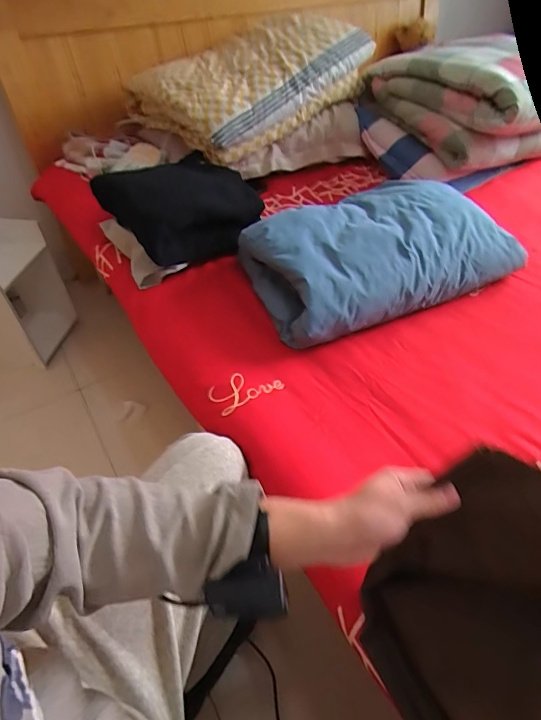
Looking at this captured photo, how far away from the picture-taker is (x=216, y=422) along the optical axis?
0.683 metres

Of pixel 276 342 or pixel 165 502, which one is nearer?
pixel 165 502

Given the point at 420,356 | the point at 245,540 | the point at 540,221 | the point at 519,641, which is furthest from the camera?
the point at 540,221

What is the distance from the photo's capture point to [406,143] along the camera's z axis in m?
1.412

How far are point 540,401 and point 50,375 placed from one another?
1342 millimetres

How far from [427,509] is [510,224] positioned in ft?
3.352

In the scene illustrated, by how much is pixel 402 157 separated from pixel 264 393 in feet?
3.638

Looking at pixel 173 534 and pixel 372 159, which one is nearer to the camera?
pixel 173 534

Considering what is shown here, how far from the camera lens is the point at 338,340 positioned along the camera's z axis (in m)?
0.801

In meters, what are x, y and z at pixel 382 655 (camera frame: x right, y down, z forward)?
(0.119, 0.317, 0.447)

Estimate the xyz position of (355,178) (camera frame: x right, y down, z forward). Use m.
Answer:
(0.301, -0.642, 1.475)

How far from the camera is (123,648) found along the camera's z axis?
0.472m

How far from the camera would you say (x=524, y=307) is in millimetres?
898

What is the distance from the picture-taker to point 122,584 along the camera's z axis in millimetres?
363

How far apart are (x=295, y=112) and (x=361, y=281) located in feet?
2.925

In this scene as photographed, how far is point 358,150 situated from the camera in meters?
1.515

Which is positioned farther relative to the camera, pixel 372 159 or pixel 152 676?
pixel 372 159

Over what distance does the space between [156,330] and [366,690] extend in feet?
2.874

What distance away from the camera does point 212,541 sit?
0.374 meters

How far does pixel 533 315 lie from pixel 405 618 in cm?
70.7

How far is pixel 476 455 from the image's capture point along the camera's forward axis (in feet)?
1.343

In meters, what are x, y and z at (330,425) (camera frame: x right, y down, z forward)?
(0.098, 0.108, 0.684)

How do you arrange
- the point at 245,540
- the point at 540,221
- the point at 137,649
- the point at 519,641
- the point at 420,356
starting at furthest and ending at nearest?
the point at 540,221, the point at 420,356, the point at 137,649, the point at 519,641, the point at 245,540
